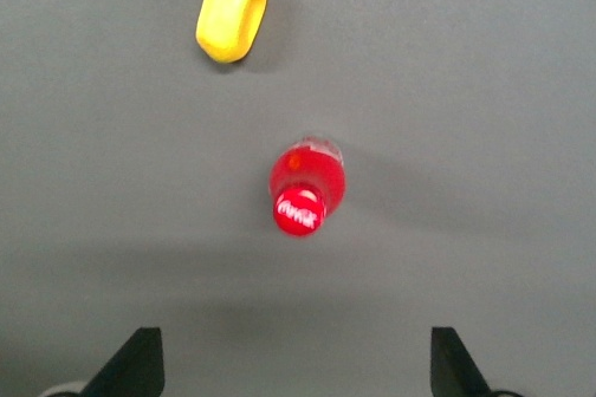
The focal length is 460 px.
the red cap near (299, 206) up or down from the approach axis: up
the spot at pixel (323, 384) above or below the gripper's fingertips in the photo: below
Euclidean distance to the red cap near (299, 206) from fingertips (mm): 86
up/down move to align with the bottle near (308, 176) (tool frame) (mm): up 42
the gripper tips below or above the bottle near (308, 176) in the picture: below
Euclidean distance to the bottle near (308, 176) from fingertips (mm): 114
